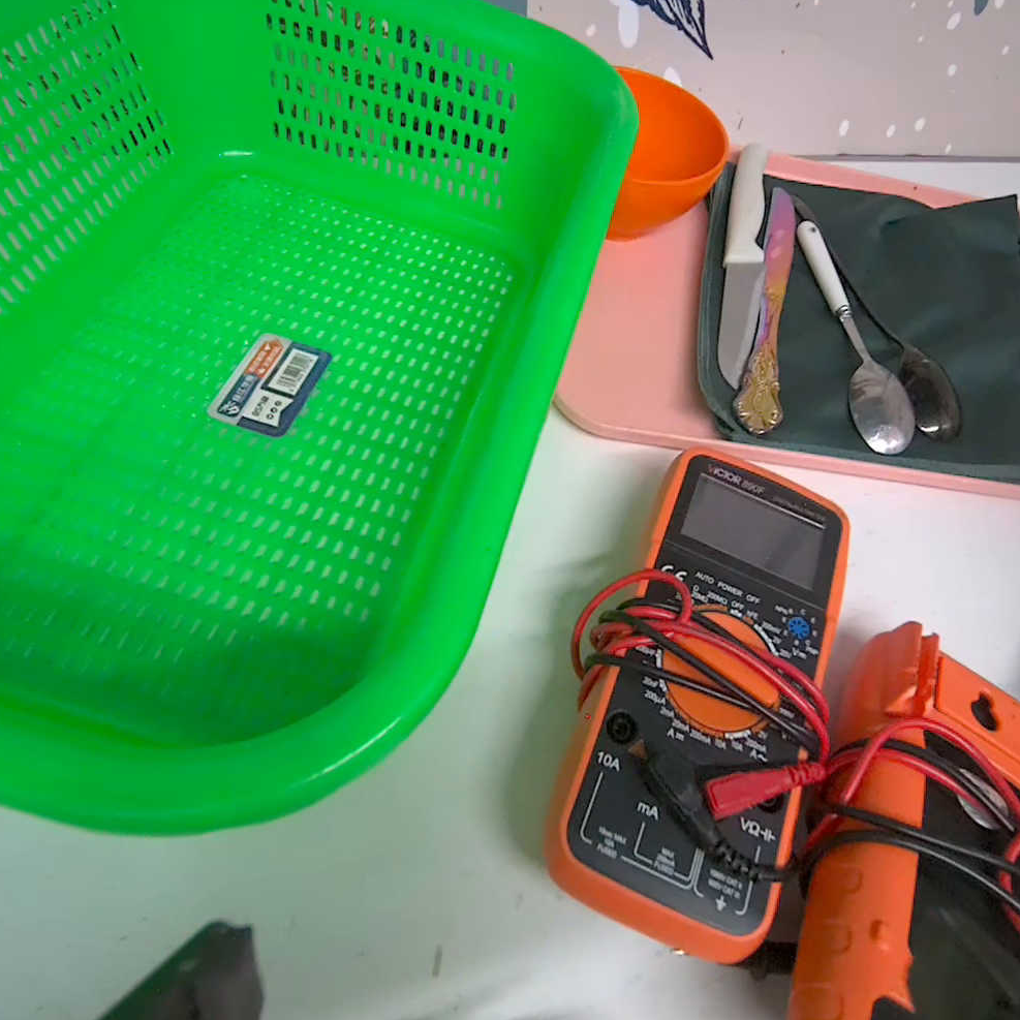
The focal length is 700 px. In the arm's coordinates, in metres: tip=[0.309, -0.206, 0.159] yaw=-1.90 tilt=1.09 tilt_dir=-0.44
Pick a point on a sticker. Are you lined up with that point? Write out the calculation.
Sticker: pixel (268, 385)
Going straight down, the gripper lands at: (495, 1015)
Gap right in the picture ≈ -0.120 m
Gap up in the picture ≈ 0.227 m
Picture right, in the arm's axes = (cos(yaw), sin(yaw)) = (cos(-1.90), sin(-1.90)) = (-0.323, -0.946)
Picture up, in the arm's axes = (-sin(yaw), cos(yaw)) = (0.946, -0.323)
Move = gap right × picture right + gap up × picture up = -0.120 × (-0.323, -0.946) + 0.227 × (0.946, -0.323) = (0.254, 0.040) m
New position = tip + move = (0.309, -0.206) + (0.254, 0.040) = (0.563, -0.166) m
Distance to move = √(0.254² + 0.040²) = 0.257 m
Lined up (within 0.02 m)? 0.257 ≥ 0.02, so no
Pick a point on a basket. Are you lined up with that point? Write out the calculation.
Basket: pixel (88, 773)
Going straight down, the gripper lands at: (495, 1015)
Gap right in the picture ≈ -0.094 m
Gap up in the picture ≈ 0.034 m
Picture right, in the arm's axes = (cos(yaw), sin(yaw)) = (cos(-1.90), sin(-1.90)) = (-0.323, -0.946)
Picture up, in the arm's axes = (-sin(yaw), cos(yaw)) = (0.946, -0.323)
Move = gap right × picture right + gap up × picture up = -0.094 × (-0.323, -0.946) + 0.034 × (0.946, -0.323) = (0.063, 0.078) m
New position = tip + move = (0.309, -0.206) + (0.063, 0.078) = (0.372, -0.128) m
Distance to move = √(0.063² + 0.078²) = 0.100 m
Lined up (within 0.02 m)? 0.100 ≥ 0.02, so no
